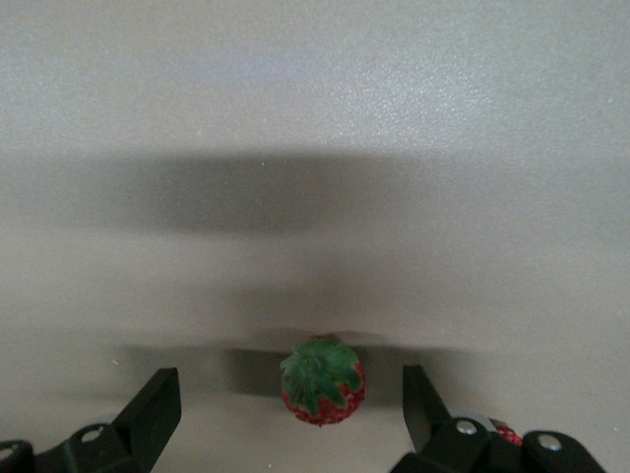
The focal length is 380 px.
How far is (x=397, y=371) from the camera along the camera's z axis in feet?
0.53

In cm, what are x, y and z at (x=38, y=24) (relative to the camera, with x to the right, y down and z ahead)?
(-10.0, -7.7, 13.6)

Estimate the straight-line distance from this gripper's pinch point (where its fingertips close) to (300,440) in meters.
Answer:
0.03

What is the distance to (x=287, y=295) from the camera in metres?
0.16

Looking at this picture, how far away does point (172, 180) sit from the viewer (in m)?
0.15

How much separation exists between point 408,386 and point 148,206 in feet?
0.40

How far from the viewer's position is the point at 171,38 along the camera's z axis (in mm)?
135

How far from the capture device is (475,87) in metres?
0.13

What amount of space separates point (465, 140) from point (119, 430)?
14.8 cm

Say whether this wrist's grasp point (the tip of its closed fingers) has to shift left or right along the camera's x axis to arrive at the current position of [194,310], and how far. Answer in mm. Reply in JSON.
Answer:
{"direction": "left", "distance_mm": 41}

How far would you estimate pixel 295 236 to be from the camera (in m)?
0.15

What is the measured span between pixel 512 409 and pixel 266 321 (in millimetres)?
112

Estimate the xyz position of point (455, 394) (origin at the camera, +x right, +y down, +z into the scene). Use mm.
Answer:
(59, 67, 162)

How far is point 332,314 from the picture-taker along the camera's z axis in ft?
0.52

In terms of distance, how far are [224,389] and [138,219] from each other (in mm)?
83

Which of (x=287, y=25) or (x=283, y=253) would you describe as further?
(x=283, y=253)

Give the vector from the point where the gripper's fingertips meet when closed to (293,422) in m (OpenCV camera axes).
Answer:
(0.000, 0.023, 0.008)

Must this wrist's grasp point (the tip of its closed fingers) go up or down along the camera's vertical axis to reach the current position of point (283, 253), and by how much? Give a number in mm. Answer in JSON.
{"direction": "up", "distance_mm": 53}

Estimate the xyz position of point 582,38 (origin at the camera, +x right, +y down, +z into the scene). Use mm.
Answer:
(89, -67, 126)

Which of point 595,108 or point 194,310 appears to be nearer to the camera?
point 595,108

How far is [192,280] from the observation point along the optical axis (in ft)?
0.52

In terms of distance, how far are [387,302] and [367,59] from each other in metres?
0.09

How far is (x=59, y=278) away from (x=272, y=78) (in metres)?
0.12

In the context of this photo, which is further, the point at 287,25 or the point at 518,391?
the point at 518,391

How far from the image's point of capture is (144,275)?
158 millimetres
